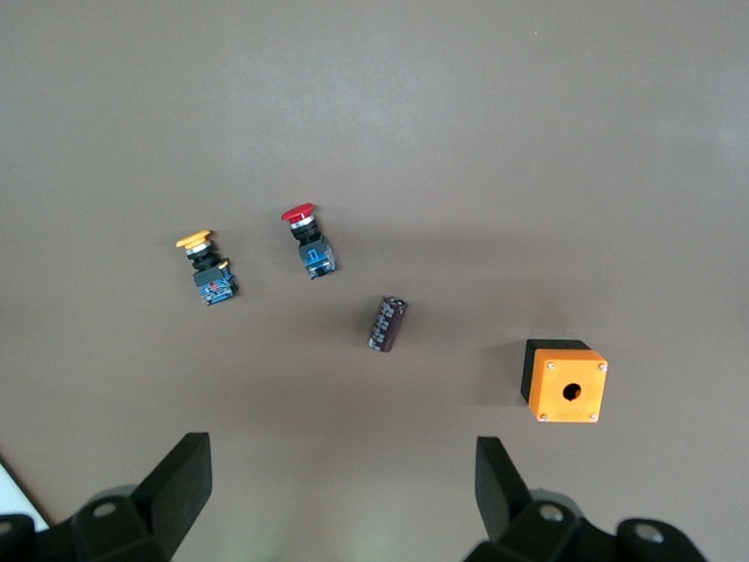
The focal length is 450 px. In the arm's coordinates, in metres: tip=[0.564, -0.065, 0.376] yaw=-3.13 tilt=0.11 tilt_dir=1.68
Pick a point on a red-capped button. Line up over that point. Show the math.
Red-capped button: at (302, 211)
Where the gripper would land: (361, 261)
Gap right in the picture ≈ -0.061 m
Gap up in the picture ≈ 0.062 m
Picture right, in the arm's axes = (cos(yaw), sin(yaw)) = (cos(-3.13), sin(-3.13)) = (-1.000, -0.012)
Picture up, in the arm's axes = (-sin(yaw), cos(yaw)) = (0.012, -1.000)
Move = gap right · picture right + gap up · picture up = -0.061 · (-1.000, -0.012) + 0.062 · (0.012, -1.000) = (0.062, -0.061) m
Goal = tip + move = (0.564, -0.065) + (0.062, -0.061) = (0.626, -0.126) m
Length of the move = √(0.062² + (-0.061)²) = 0.087 m
Lined up to begin with (within 0.02 m)? 0.087 ≥ 0.02, so no
